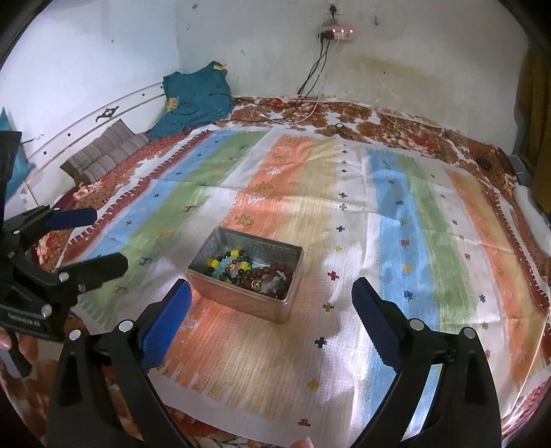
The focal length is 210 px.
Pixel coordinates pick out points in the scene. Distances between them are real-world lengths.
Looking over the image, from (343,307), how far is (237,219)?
0.263 m

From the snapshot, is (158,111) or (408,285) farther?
(158,111)

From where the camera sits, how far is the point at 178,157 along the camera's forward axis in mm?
650

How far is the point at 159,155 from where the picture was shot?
0.681 meters

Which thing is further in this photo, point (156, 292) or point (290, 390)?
point (156, 292)

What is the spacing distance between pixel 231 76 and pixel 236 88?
0.268 feet

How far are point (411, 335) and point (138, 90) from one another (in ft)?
4.365

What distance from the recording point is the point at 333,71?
32.00 inches

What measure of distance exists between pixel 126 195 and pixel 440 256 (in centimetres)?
79.9

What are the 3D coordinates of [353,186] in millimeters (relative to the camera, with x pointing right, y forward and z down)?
(194, 494, -97)

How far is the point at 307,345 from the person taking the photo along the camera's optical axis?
0.777 feet

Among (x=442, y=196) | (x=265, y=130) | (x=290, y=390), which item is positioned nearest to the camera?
(x=290, y=390)

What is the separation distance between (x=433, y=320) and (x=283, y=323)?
24.5 centimetres

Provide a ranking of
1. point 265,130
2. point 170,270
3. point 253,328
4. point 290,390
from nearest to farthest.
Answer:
point 290,390 → point 253,328 → point 170,270 → point 265,130

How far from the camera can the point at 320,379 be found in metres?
0.199

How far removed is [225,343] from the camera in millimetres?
243

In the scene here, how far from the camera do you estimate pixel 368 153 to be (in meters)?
0.633

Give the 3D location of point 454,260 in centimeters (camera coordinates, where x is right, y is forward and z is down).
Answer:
(37.7, 32.2, 7.3)

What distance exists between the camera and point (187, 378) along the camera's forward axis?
0.198 m

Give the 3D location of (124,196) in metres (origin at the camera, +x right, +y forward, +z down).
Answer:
(-0.435, 0.494, -0.084)

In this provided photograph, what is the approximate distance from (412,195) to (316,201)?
276 mm

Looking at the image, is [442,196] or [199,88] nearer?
[442,196]

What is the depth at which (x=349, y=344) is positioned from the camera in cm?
23.2
